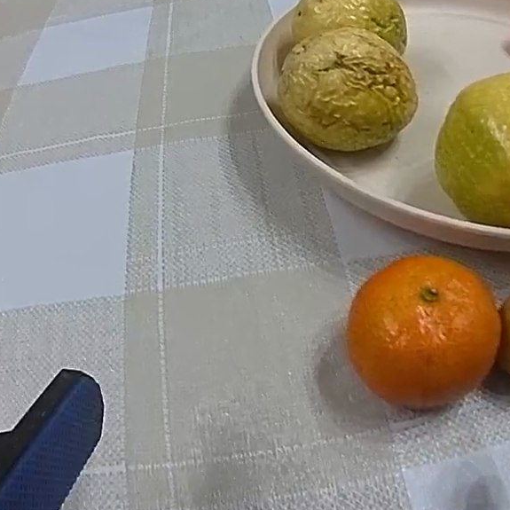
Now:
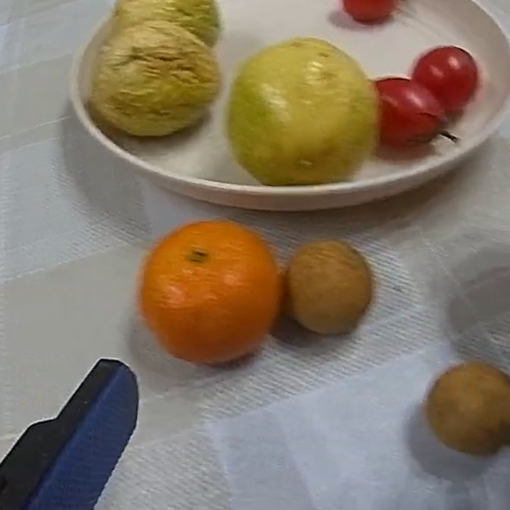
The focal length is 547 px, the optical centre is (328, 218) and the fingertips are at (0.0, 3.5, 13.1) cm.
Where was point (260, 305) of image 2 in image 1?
[487, 353]
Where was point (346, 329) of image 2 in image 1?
out of view
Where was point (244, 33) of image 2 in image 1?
[423, 52]
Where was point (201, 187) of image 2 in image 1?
[411, 215]
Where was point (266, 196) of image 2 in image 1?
[478, 234]
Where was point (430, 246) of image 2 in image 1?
out of view
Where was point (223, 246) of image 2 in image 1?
[452, 286]
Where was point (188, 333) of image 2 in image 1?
[409, 376]
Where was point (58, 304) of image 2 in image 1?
[233, 322]
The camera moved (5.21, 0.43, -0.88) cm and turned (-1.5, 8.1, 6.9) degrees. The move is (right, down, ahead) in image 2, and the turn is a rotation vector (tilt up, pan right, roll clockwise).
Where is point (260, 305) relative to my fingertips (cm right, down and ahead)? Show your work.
Match in image 1: (487, 353)
Lens distortion: large, but it mostly cancels out here
With the camera's turn undone = (487, 353) rotated by (1.5, -8.1, -6.9) degrees = (419, 319)
Shift in x = 419 - 260 = 159 px
Pixels from centre = 419 - 328 = 91 px
Depth = (focal length × move right - pixels from centre × move ahead) / shift = (547 × 5.21 - 91 × (-0.88)) / 159 = (2849.87 - (-80.08)) / 159 = 2929.95 / 159 = 18.4 cm
Right of the camera = (x - centre x) × depth / focal length = (260 - 328) × 18.4 / 547 = -2.3 cm
Down from the camera = (y - centre y) × depth / focal length = (305 - 218) × 18.4 / 547 = 2.9 cm
From the fingertips = (right, down, depth) - fingertips = (-2.3, 2.9, 18.4) - (0.0, 3.5, 13.1) = (-2.3, -0.6, 5.3) cm
If I closed now, would that point be between the fingertips? no
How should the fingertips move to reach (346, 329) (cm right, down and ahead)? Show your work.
Match in image 1: out of view, so can't triangulate
Depth ≈ 19.2 cm
Right of the camera = (x - centre x) × depth / focal length = (346 - 328) × 19.2 / 547 = 0.6 cm
Down from the camera = (y - centre y) × depth / focal length = (329 - 218) × 19.2 / 547 = 3.9 cm
From the fingertips = (right, down, depth) - fingertips = (0.6, 3.9, 19.2) - (0.0, 3.5, 13.1) = (0.6, 0.4, 6.1) cm
If I closed now, would that point be between the fingertips? no
